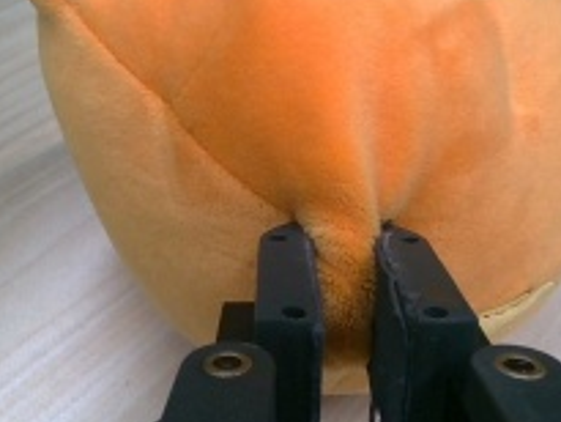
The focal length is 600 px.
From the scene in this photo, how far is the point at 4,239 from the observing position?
186mm

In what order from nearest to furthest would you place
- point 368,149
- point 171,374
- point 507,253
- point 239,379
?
point 239,379, point 368,149, point 507,253, point 171,374

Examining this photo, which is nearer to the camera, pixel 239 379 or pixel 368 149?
pixel 239 379

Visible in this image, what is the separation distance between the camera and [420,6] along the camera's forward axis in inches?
4.41

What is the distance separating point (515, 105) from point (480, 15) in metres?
0.018

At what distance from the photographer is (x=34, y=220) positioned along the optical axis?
0.192m

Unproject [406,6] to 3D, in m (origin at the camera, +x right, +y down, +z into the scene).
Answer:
(0.024, -0.038, 0.113)

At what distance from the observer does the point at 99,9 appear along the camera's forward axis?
0.108 m

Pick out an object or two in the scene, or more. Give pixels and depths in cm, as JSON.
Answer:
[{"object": "orange plush", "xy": [324, 94], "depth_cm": 9.6}]

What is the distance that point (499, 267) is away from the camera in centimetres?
12.2

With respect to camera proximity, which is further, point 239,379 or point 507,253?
point 507,253

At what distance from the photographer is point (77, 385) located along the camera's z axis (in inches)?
6.29

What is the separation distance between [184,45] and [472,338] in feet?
0.215

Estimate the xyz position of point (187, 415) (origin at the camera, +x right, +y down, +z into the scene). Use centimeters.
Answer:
(-1.0, 2.1, 6.1)

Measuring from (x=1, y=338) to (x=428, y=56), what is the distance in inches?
5.36

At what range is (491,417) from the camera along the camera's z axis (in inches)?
2.50

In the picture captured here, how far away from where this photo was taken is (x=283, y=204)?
10.5 centimetres

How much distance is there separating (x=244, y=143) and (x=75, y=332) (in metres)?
0.098
